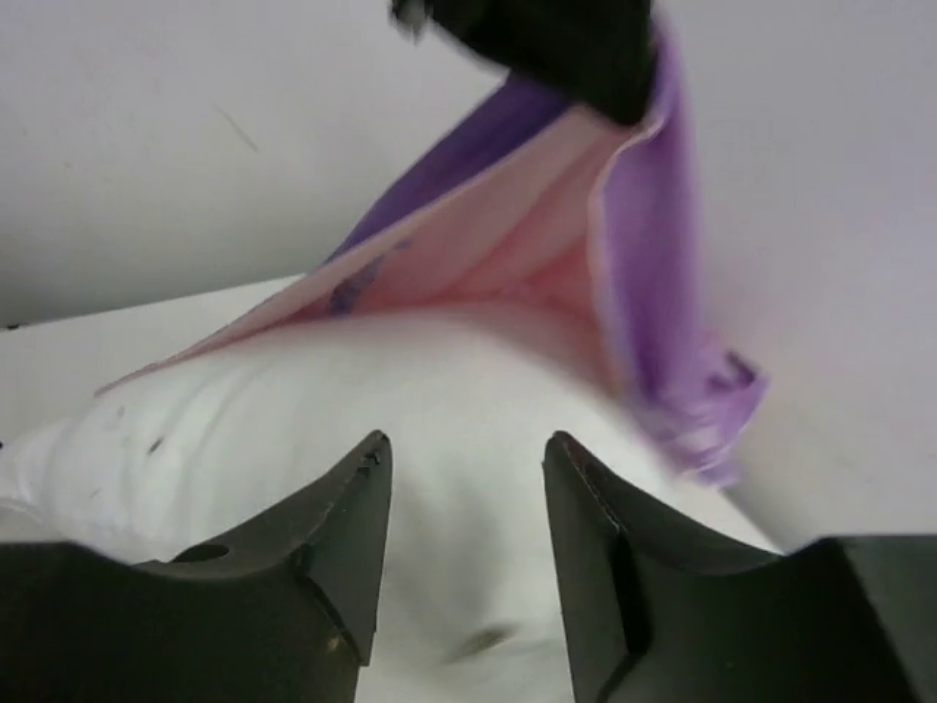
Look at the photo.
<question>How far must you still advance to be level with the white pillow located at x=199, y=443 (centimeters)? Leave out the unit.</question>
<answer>5.7</answer>
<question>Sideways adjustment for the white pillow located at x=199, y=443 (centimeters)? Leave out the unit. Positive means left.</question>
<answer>11.4</answer>
